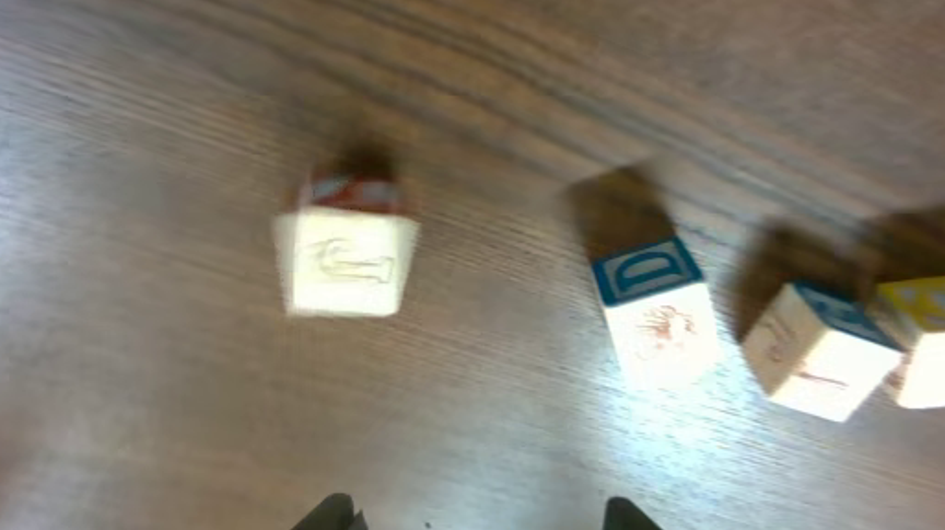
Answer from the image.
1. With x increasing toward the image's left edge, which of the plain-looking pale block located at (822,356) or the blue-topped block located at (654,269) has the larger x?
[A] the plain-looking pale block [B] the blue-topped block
B
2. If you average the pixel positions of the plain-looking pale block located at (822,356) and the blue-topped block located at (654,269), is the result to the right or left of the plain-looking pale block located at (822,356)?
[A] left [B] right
A
